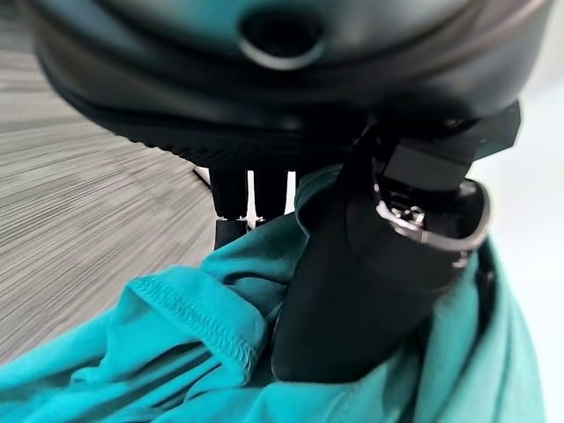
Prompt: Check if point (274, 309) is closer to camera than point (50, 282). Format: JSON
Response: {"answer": true}

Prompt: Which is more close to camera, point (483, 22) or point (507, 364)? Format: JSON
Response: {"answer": "point (483, 22)"}

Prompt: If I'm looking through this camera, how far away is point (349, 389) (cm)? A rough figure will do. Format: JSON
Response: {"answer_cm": 8}

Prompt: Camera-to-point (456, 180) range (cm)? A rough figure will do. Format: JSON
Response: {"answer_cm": 6}

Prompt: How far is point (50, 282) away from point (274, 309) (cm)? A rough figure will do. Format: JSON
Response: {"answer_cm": 65}

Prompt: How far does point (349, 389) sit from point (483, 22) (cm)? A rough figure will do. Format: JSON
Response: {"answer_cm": 9}

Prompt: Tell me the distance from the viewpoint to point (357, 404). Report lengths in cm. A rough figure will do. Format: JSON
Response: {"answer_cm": 8}

